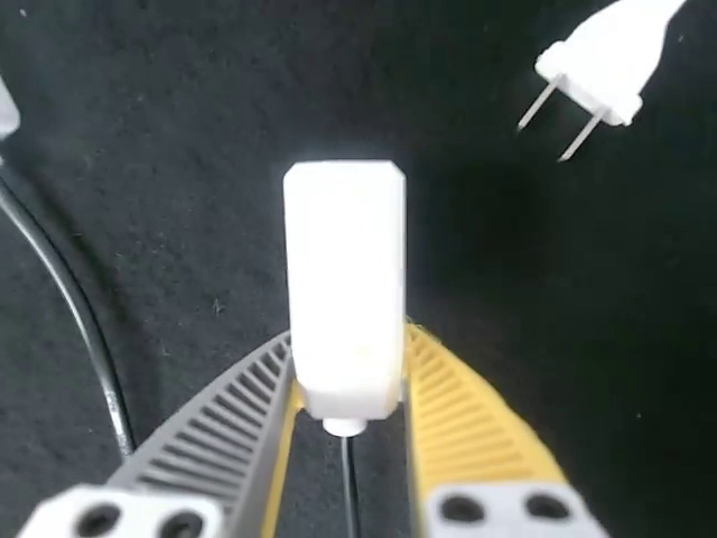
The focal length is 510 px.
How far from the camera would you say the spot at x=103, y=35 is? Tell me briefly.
Roughly 14.3 cm from the viewpoint.
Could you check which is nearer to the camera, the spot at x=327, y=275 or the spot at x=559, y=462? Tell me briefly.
Closer: the spot at x=327, y=275
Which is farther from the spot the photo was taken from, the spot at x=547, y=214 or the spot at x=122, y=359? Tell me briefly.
I'd go with the spot at x=122, y=359.
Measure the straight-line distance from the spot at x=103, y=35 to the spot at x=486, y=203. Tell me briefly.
That's roughly 11.6 cm.
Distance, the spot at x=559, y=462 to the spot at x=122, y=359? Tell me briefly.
roughly 13.6 cm
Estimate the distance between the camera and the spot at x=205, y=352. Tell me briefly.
The depth is 15.7 cm.
